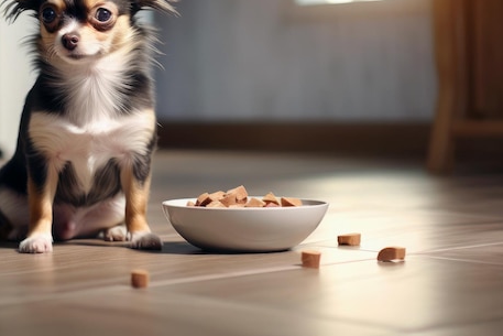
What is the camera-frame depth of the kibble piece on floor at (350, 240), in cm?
122.3
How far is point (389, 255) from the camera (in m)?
1.121
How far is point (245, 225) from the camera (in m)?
1.162
